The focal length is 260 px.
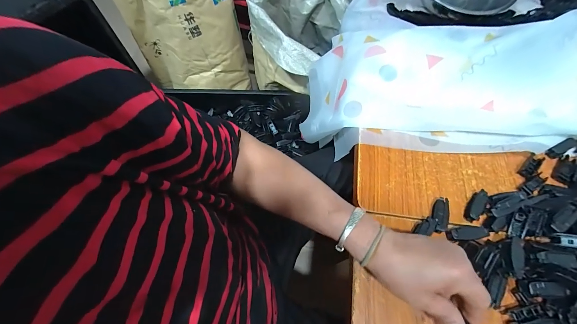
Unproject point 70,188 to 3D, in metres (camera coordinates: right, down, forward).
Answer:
(-0.130, 0.016, 0.158)

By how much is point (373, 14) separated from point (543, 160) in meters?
0.393

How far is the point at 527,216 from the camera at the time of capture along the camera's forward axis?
352 mm

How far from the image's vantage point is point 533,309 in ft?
1.040

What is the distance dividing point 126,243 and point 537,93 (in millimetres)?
586

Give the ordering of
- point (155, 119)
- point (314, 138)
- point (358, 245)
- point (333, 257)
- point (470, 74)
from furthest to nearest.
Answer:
1. point (333, 257)
2. point (314, 138)
3. point (470, 74)
4. point (358, 245)
5. point (155, 119)

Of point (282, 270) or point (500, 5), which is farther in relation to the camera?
point (500, 5)

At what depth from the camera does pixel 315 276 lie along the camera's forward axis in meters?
0.844

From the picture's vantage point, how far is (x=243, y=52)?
0.900m

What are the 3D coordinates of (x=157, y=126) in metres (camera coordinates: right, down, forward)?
(-0.106, -0.029, 0.214)

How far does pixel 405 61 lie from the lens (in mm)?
449

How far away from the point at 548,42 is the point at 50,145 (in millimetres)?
578

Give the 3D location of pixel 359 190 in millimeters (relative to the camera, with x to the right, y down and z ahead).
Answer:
(105, 43, 394)

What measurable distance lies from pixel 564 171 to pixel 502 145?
0.301 ft

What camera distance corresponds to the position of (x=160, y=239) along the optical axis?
20.8cm

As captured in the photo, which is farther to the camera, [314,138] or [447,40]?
[314,138]

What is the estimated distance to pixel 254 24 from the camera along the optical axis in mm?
691

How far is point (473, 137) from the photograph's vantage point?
1.404 feet

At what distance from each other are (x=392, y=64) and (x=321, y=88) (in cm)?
16.3

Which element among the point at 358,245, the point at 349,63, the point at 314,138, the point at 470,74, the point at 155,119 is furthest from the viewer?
the point at 314,138

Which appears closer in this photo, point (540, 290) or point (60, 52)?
point (60, 52)

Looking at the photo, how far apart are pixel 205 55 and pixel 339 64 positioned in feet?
1.551

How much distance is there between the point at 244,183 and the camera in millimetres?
344
